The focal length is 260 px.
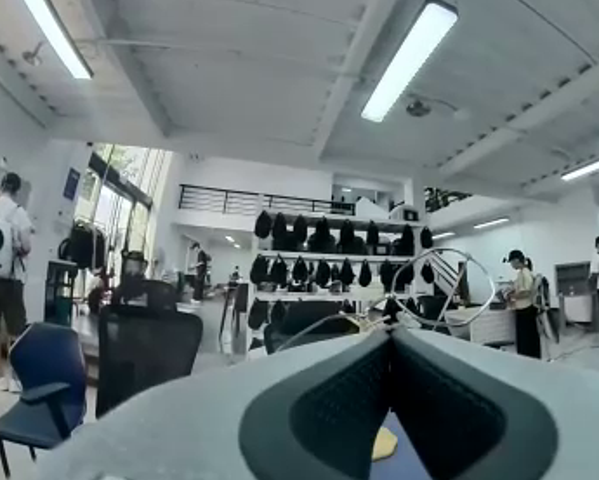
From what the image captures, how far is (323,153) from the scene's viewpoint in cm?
341.6

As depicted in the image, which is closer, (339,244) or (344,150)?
(339,244)

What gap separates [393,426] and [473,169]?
3.980 metres

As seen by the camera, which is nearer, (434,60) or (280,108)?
(434,60)

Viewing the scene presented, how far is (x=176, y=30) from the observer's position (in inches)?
67.63

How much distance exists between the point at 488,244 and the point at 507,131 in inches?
136.09

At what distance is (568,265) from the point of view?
10.661 ft

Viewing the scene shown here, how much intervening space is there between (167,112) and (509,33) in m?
3.511

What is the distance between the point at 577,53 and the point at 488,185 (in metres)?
2.922

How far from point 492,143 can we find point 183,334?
3.373 m

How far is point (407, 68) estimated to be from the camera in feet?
4.446

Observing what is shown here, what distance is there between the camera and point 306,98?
7.825 ft

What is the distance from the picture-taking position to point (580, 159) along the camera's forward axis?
2.339m

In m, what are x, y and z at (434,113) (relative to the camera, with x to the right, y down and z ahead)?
(1.345, -1.318, 2.258)

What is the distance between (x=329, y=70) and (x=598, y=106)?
2.922 m

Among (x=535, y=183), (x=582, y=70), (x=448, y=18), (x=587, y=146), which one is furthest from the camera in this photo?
(x=535, y=183)

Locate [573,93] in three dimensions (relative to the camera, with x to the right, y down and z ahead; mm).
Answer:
(2313, -1275, 1219)

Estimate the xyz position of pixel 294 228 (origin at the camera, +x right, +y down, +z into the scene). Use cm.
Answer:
(-5.4, -11.0, 267.7)

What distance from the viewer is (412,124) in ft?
8.260

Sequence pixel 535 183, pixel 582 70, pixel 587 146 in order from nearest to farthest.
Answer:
pixel 582 70 < pixel 587 146 < pixel 535 183

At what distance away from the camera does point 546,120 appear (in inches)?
64.47

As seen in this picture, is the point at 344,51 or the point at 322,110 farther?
the point at 322,110

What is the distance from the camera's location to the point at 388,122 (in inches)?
101.68
